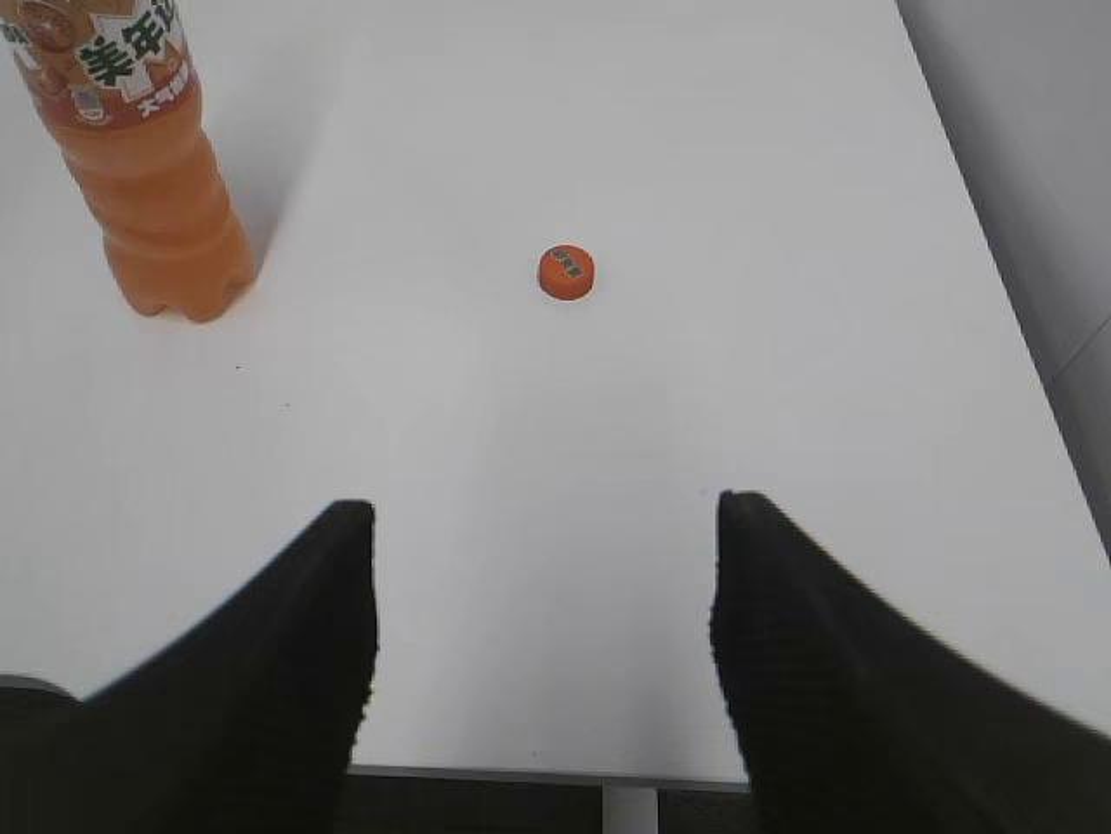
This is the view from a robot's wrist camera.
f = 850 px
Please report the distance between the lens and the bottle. 32.7 cm
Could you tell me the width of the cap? 2.8 cm
